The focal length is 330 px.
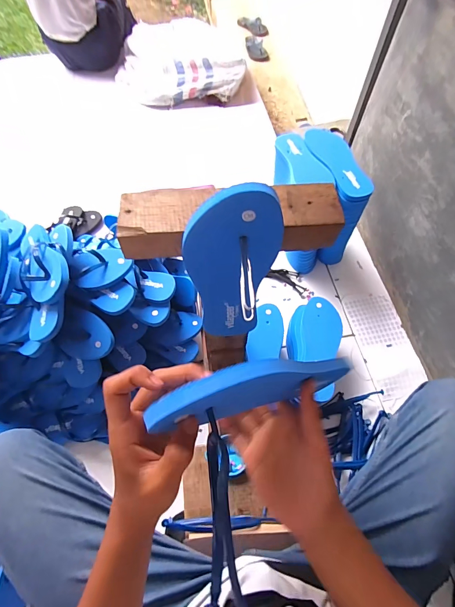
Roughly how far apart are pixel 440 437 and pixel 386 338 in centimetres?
42.7

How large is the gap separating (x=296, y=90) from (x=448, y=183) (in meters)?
1.202

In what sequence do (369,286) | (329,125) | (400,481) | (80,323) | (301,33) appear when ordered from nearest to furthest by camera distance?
(400,481), (80,323), (369,286), (329,125), (301,33)

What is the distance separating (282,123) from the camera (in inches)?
58.47

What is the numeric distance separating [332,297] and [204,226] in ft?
2.292

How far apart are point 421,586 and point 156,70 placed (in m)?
1.601

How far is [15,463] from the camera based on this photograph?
41.1cm

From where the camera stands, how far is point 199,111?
1303mm

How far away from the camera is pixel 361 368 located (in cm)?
81.7

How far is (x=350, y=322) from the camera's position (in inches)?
34.35

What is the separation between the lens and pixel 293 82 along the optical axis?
5.226 ft

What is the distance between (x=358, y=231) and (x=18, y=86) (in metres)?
1.520

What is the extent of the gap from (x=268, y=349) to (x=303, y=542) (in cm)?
44.9

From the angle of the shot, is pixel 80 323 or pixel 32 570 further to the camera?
pixel 80 323

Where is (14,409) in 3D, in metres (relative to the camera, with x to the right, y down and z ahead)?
(-0.439, 0.220, 0.677)

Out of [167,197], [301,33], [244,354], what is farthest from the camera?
[301,33]

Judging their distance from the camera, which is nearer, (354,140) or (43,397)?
(43,397)

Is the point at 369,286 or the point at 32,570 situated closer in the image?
the point at 32,570

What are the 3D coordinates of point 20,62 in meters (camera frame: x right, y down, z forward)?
(-0.909, -1.056, 1.439)

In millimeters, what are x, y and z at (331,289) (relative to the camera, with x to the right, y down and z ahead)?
(292, -38, 920)

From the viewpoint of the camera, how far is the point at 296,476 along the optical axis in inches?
12.30

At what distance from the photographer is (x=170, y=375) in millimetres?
264

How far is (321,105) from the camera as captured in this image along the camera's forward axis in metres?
1.453
